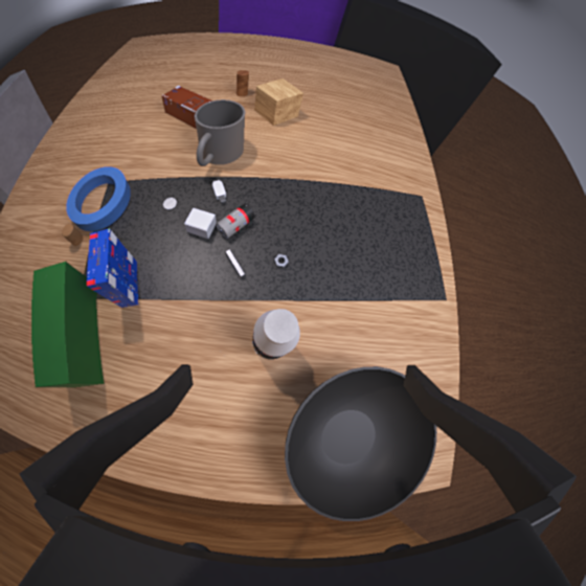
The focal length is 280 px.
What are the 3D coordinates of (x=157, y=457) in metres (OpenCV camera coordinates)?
(-0.171, 0.208, 0.286)

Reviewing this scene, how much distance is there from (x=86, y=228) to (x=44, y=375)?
23.3 centimetres

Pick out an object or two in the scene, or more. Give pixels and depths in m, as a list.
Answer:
- block (200, 223): 0.358 m
- bowl (359, 445): 0.327 m
- nut (280, 257): 0.383 m
- box (112, 269): 0.263 m
- battery (235, 221): 0.367 m
- bottle (276, 333): 0.239 m

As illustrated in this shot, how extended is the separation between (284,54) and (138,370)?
31.43 inches

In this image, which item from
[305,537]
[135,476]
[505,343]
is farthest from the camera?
[505,343]

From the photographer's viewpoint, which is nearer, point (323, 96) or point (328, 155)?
point (328, 155)

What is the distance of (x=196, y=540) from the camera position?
0.32m

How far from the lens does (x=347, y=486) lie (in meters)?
0.30

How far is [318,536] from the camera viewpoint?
0.38m

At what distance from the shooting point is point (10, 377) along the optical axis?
0.874 ft

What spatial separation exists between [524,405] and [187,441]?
1.93 meters

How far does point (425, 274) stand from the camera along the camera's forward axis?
0.42 metres

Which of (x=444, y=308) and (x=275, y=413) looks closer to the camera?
(x=275, y=413)

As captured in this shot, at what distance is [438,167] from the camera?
166.8 centimetres

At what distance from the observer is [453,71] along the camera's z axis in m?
0.90

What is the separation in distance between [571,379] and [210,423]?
262.2 cm

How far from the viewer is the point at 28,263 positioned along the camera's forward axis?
32.1 cm

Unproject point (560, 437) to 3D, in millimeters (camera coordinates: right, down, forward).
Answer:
(2011, 1090, 1233)
